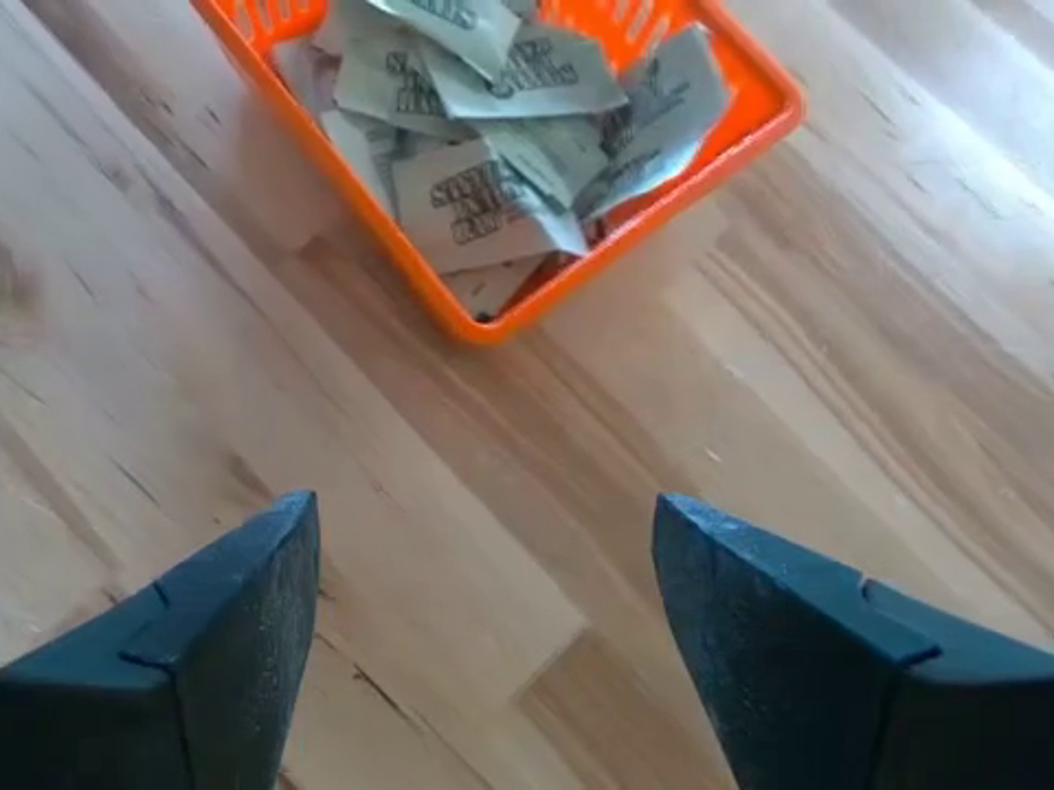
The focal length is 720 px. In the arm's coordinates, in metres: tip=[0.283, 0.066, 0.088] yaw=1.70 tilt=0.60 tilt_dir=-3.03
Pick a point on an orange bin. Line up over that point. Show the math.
Orange bin: at (771, 88)
Where the gripper would land: (458, 545)
Error right in the image ≈ 0.081 m
Error up in the image ≈ 0.116 m
Image right, in the arm's axes = (cos(yaw), sin(yaw)) = (cos(1.70), sin(1.70)) = (-0.129, 0.992)
Image up, in the arm's axes = (-sin(yaw), cos(yaw)) = (-0.992, -0.129)
Move = error right · image right + error up · image up = 0.081 · (-0.129, 0.992) + 0.116 · (-0.992, -0.129) = (-0.126, 0.065) m
Goal = tip + move = (0.283, 0.066) + (-0.126, 0.065) = (0.157, 0.131) m
Length of the move = √((-0.126)² + 0.065²) = 0.142 m
Lined up before moving (within 0.02 m)? 0.142 ≥ 0.02, so no
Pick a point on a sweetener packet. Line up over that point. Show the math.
Sweetener packet: at (556, 80)
Where the gripper would land: (458, 545)
Error right in the image ≈ 0.029 m
Error up in the image ≈ 0.134 m
Image right, in the arm's axes = (cos(yaw), sin(yaw)) = (cos(1.70), sin(1.70)) = (-0.129, 0.992)
Image up, in the arm's axes = (-sin(yaw), cos(yaw)) = (-0.992, -0.129)
Move = error right · image right + error up · image up = 0.029 · (-0.129, 0.992) + 0.134 · (-0.992, -0.129) = (-0.137, 0.011) m
Goal = tip + move = (0.283, 0.066) + (-0.137, 0.011) = (0.146, 0.077) m
Length of the move = √((-0.137)² + 0.011²) = 0.137 m
Lined up before moving (within 0.02 m)? 0.137 ≥ 0.02, so no
